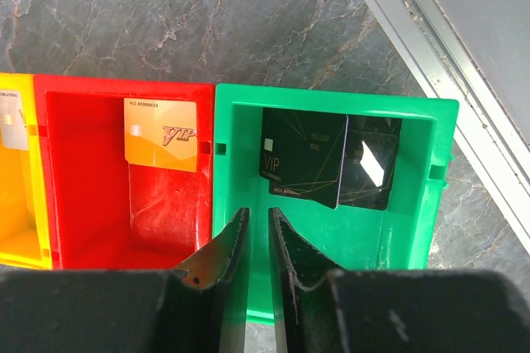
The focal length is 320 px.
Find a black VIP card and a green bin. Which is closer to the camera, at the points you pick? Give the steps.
Black VIP card: pixel (303, 135), depth ~ 21.4 cm
Green bin: pixel (370, 239), depth ~ 24.5 cm
Comparison: 21.4 < 24.5
Closer: black VIP card
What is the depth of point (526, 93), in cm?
20.4
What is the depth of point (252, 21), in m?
0.232
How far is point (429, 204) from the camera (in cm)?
15.9
